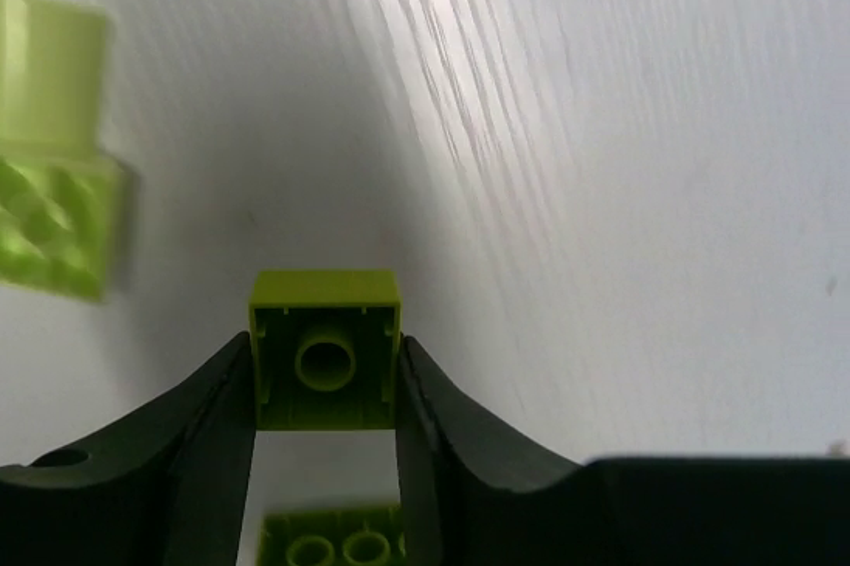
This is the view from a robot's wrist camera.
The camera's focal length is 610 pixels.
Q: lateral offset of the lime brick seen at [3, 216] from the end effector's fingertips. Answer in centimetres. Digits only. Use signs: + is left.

7

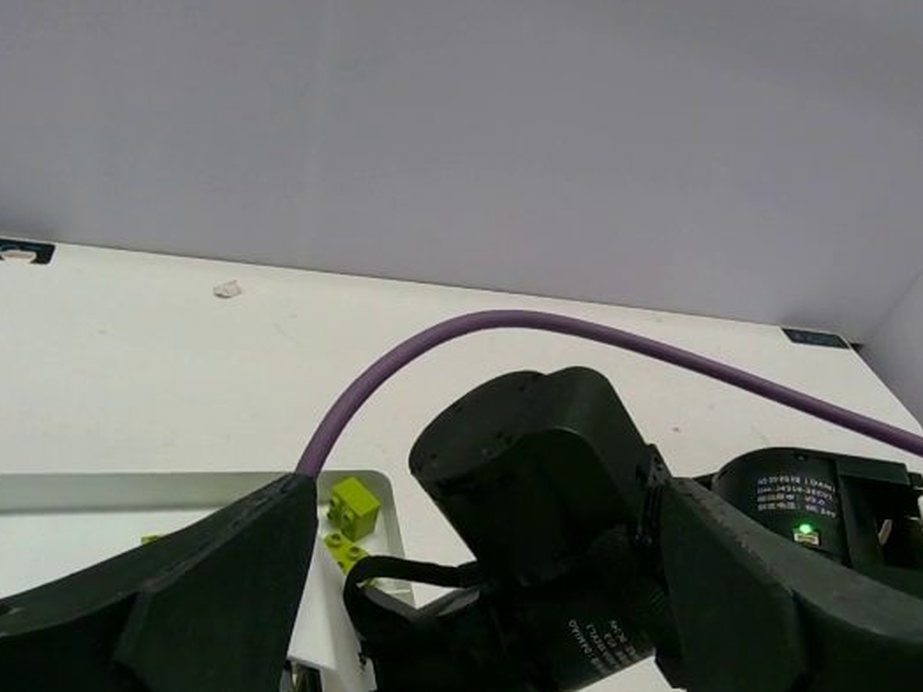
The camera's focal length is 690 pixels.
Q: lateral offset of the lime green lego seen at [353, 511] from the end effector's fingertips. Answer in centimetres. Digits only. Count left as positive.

11

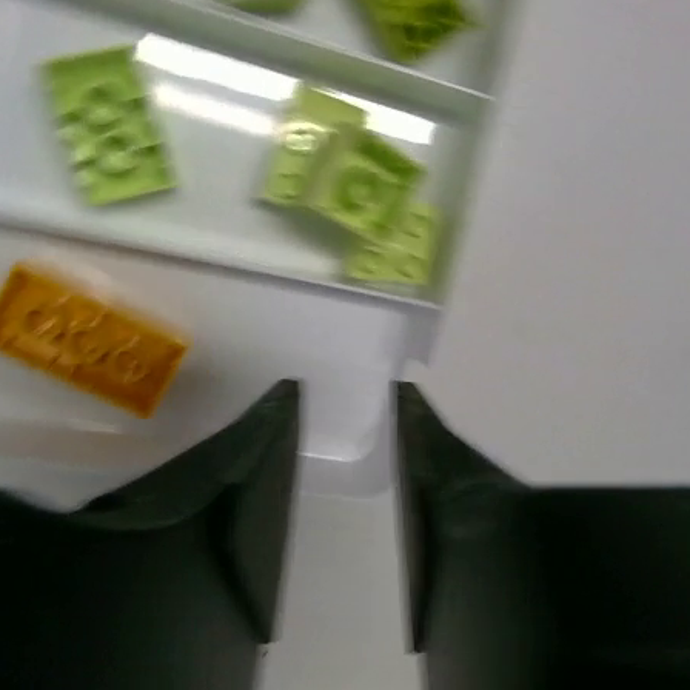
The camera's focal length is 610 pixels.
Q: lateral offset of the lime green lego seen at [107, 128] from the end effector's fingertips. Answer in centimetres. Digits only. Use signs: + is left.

8

